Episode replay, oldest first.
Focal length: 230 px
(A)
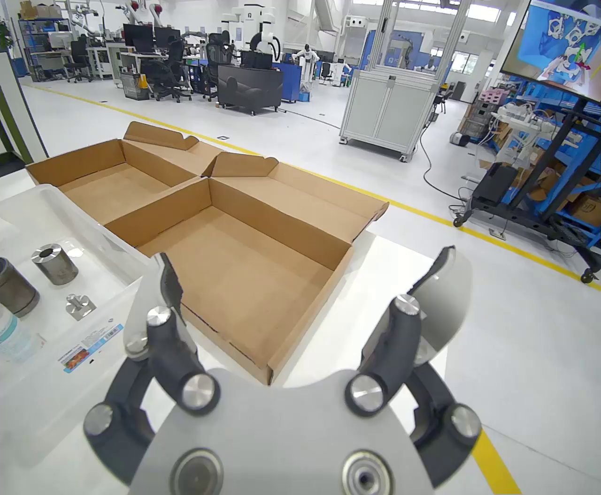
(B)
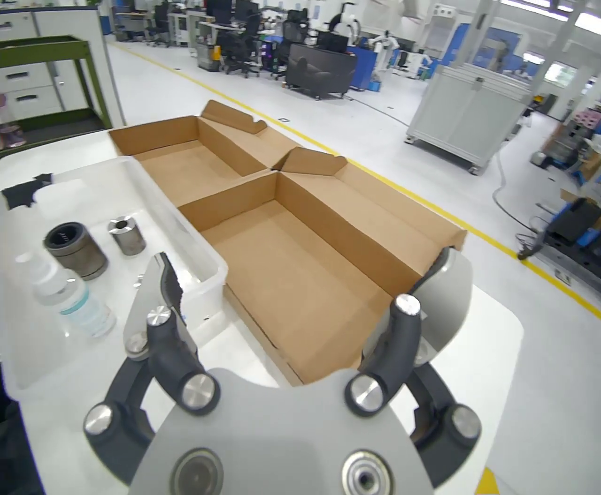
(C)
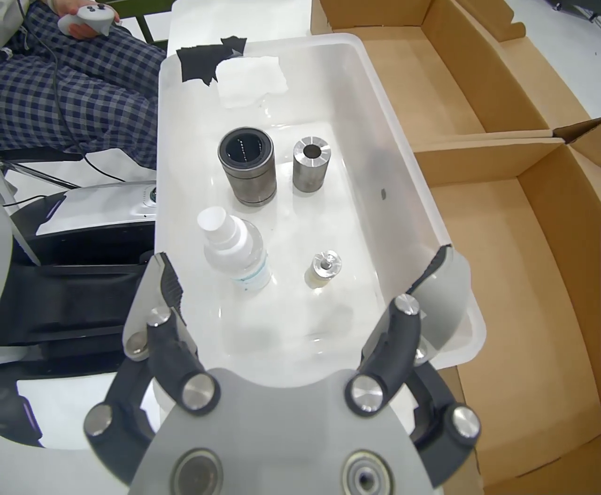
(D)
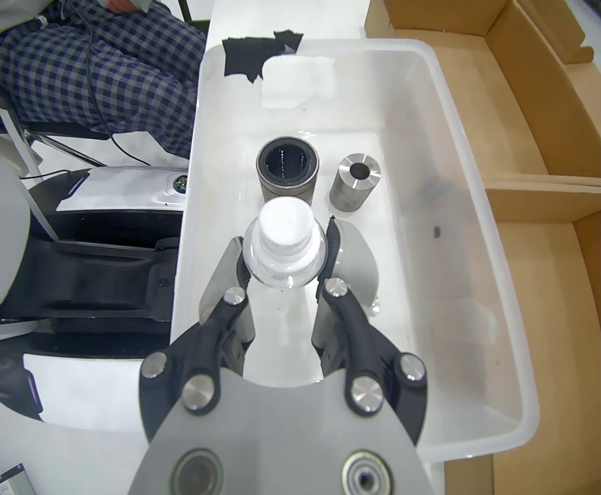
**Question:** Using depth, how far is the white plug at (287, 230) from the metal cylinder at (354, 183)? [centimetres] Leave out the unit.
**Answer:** 13.3

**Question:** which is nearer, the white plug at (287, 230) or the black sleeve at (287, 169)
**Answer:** white plug

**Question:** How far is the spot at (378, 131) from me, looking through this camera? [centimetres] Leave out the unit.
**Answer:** 26.8

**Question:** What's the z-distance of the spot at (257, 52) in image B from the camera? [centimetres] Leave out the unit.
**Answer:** 408.3

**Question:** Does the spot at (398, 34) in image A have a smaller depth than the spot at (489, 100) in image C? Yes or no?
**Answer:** no

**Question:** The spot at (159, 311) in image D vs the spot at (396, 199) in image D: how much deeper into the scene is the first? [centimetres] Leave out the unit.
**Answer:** 28.5

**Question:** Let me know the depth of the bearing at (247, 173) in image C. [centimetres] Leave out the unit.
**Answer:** 20.1

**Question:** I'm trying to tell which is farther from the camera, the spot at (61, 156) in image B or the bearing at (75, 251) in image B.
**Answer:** spot at (61, 156) in image B

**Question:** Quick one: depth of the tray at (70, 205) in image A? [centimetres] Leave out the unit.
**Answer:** 31.2

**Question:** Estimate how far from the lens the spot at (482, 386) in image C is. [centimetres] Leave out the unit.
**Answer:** 20.2

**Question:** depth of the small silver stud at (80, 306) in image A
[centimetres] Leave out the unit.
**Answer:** 26.1

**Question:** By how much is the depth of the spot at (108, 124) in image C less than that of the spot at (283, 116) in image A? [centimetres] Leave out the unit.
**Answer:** 345.3

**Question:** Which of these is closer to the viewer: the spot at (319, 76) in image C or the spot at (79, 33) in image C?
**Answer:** spot at (319, 76) in image C

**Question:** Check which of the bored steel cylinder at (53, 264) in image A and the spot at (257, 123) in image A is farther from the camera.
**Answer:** spot at (257, 123) in image A

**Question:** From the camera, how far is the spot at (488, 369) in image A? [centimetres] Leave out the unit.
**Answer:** 89.6

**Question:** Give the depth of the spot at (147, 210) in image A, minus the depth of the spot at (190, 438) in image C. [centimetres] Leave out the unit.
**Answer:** 33.4

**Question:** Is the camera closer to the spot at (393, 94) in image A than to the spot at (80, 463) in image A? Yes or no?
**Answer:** no

